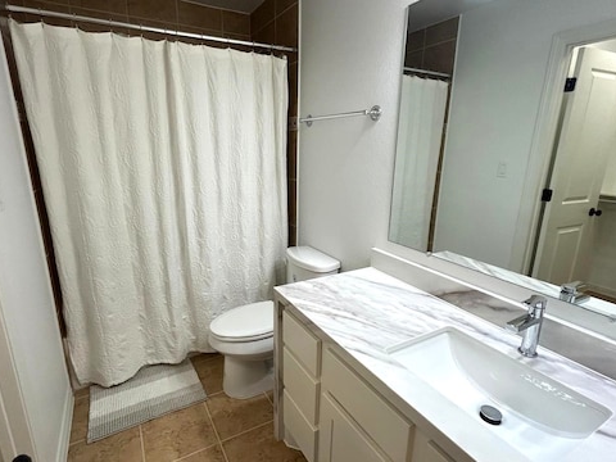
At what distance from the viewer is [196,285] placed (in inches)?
78.4

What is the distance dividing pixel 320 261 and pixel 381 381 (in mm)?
1066

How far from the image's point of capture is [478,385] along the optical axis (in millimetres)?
974

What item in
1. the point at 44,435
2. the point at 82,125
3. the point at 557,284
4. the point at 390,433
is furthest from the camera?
the point at 82,125

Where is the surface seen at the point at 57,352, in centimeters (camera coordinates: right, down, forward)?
(-126, 61, 158)

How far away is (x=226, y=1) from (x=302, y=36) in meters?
0.68

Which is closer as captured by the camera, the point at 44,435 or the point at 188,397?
the point at 44,435

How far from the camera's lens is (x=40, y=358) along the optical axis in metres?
1.27

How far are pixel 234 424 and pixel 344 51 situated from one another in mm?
1931

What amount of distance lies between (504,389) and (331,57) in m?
1.60

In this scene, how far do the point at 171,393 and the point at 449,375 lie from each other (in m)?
1.53

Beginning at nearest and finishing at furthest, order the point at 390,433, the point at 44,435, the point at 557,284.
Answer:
1. the point at 390,433
2. the point at 557,284
3. the point at 44,435

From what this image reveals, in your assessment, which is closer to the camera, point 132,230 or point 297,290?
point 297,290

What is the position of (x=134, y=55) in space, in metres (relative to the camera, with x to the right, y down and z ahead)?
(-0.87, -0.87, 1.59)

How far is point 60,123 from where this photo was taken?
4.89 feet

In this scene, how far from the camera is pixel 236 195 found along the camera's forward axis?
2.00 m

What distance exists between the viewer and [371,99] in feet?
4.95

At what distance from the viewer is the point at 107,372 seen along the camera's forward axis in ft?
5.92

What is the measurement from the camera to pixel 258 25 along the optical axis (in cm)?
227

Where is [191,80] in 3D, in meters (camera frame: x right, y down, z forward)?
(-0.63, -0.81, 1.73)

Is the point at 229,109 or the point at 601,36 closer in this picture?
the point at 601,36

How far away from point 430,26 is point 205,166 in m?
1.28

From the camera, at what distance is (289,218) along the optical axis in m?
2.31
